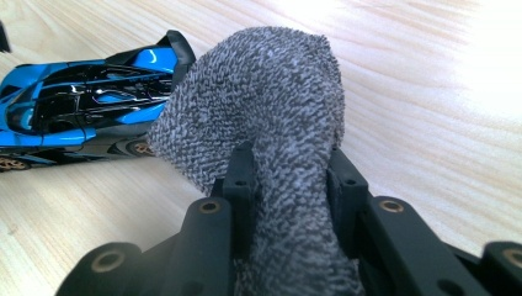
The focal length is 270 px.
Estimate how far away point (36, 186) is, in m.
0.162
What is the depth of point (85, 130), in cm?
14.4
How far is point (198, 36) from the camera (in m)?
0.202
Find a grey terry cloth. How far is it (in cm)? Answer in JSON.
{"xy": [257, 94], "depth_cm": 8.3}
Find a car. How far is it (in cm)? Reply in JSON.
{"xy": [81, 106], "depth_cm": 14.2}
